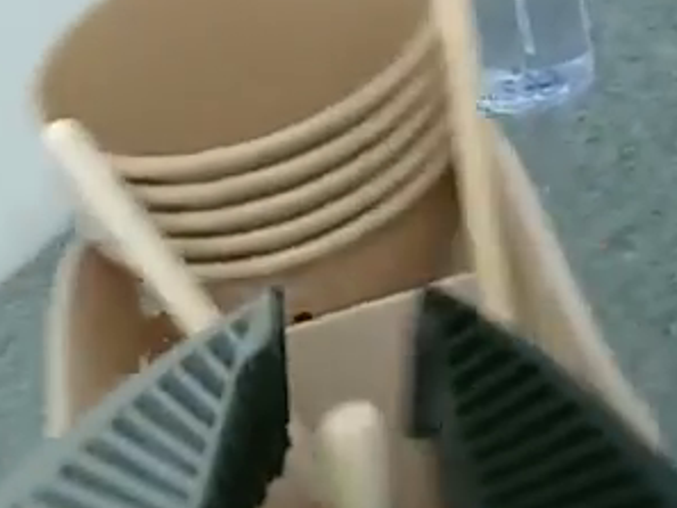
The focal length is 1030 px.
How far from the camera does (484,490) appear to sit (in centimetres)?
9.4

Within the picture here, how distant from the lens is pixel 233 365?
0.11 metres

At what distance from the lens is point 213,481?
9.7cm

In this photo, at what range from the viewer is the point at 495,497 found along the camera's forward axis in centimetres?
9.3

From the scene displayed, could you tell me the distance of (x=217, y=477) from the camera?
98 millimetres

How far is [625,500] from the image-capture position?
0.09 m
